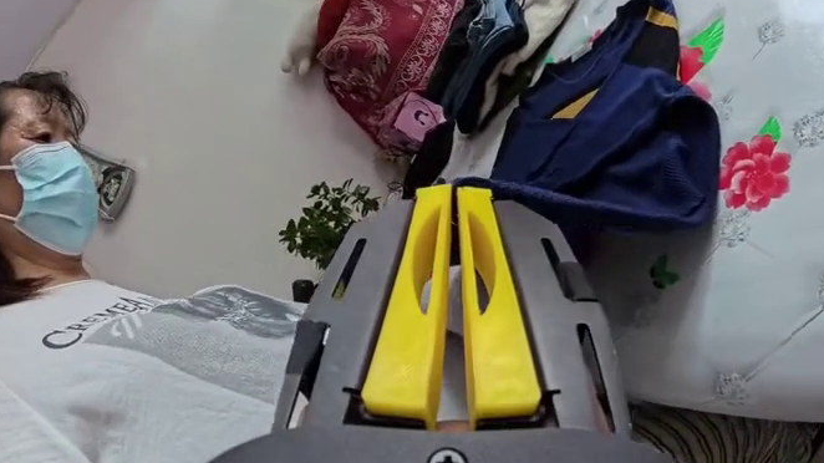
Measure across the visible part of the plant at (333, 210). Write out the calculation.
Actual size ≈ 40.5 cm
Endpoints: (295, 254), (357, 184)
Size in pixels = √((357 - 295)² + (254 - 184)²) = 94 px
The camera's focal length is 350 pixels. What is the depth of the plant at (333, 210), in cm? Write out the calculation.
Distance from the camera = focal length · actual size / size in pixels = 350 · 40.5 / 94 = 150.8 cm
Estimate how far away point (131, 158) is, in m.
1.517
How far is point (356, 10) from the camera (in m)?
1.728
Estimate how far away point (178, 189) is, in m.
1.611
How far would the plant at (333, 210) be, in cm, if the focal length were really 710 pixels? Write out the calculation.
Distance from the camera = focal length · actual size / size in pixels = 710 · 40.5 / 94 = 305.9 cm
